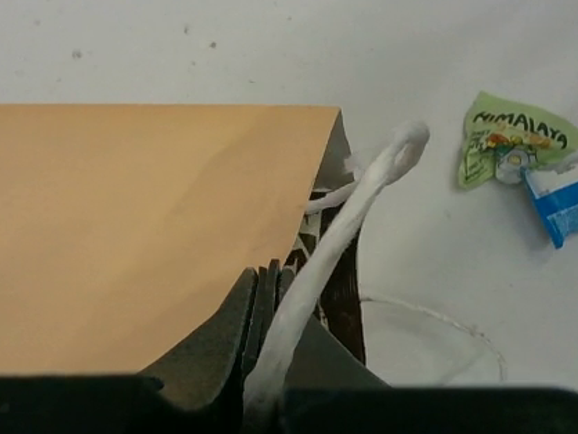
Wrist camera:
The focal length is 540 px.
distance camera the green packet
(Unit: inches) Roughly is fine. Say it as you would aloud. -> Sixteen inches.
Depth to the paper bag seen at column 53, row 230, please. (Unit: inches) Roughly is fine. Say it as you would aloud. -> Eight inches.
